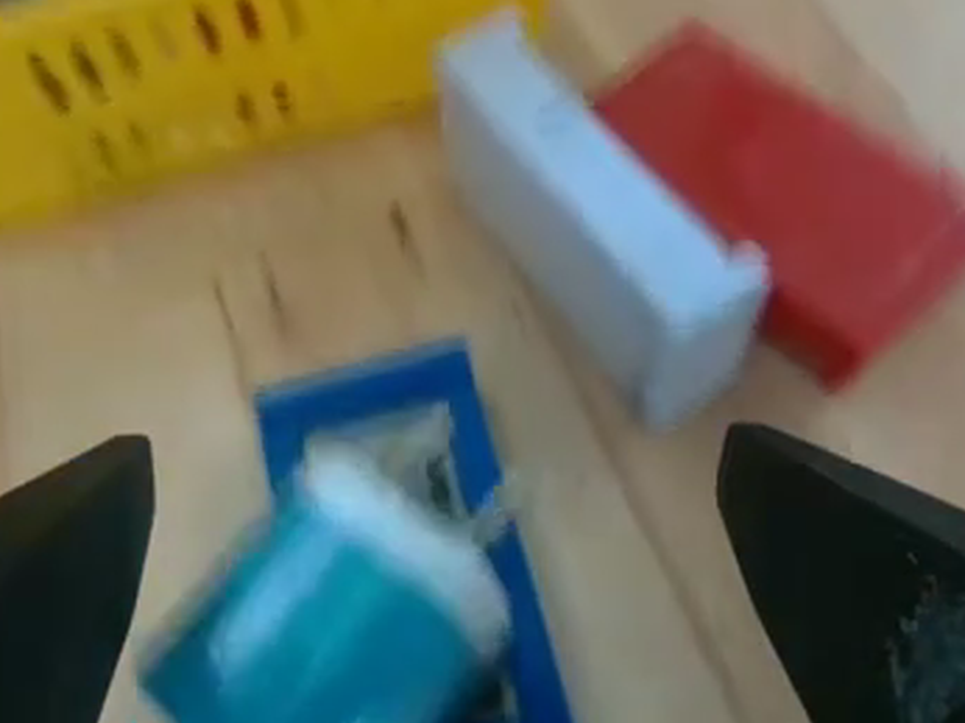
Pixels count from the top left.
Sweeping across the image from its right edge, which of the pale blue-white block seen at (623, 258) or the red block seen at (871, 227) would the gripper draw level with first?
a. the red block
b. the pale blue-white block
a. the red block
In the camera image, which way does the gripper travel when it goes straight from the red block seen at (871, 227) over to the pale blue-white block seen at (623, 258): right or left?
a. left
b. right
a. left
